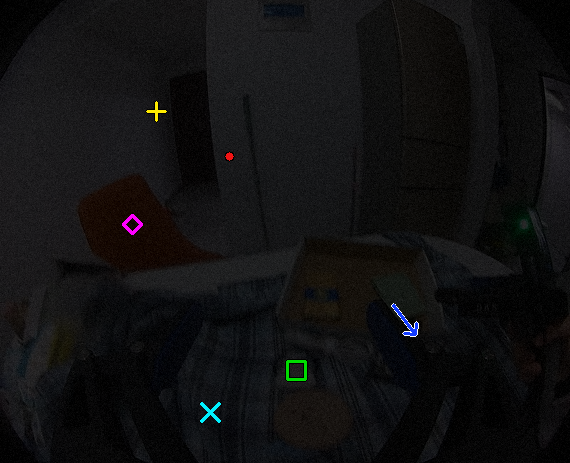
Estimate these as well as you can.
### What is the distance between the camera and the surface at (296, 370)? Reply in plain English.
The camera is 0.221 m from the surface at (296, 370).

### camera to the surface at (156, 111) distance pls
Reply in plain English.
2.561 m.

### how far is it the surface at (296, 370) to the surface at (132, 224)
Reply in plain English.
Around 0.791 m.

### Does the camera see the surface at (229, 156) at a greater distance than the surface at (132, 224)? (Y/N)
Y

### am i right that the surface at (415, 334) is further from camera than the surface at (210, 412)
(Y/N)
N

